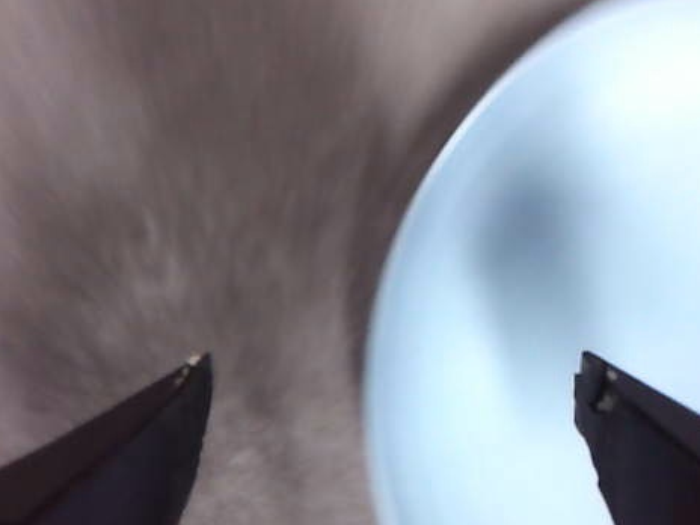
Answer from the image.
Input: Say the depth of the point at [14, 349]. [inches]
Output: Approx. 7.1 inches
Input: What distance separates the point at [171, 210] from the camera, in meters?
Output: Approx. 0.183 meters
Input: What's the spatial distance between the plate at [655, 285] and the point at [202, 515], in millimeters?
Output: Approx. 134 millimeters
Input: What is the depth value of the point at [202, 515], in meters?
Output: Approx. 0.180 meters
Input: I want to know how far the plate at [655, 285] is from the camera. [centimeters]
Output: Approx. 18.3 centimeters
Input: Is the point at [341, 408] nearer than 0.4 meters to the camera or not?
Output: Yes
